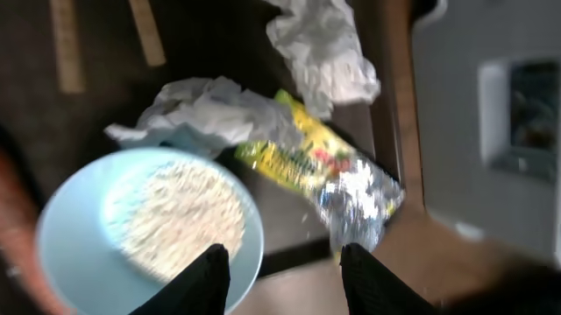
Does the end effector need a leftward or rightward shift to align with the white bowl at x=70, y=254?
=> Left
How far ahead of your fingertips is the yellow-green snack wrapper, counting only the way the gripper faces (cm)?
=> 10.7 centimetres
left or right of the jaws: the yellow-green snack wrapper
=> Right
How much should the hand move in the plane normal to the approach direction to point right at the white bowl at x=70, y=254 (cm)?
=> 12.3 centimetres to the left and 5.0 centimetres down
